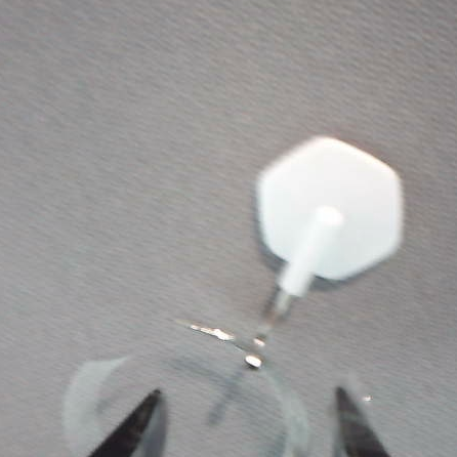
**Question:** If something is placed just right of the earring seen at 237,346 in the picture, is it on the side of the earring seen at 237,346 that faces the hook seen at 331,209? Return JSON.
**Answer:** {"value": "yes"}

**Question:** Tap the earring seen at 237,346 on its right side, camera view. Does the earring seen at 237,346 end up closer or farther, relative to the hook seen at 331,209? Return JSON.
**Answer:** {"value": "farther"}

**Question:** Pulling a blind down over this picture from the top, which disappears first: the earring seen at 237,346 or the hook seen at 331,209? Return JSON.
**Answer:** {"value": "the hook"}

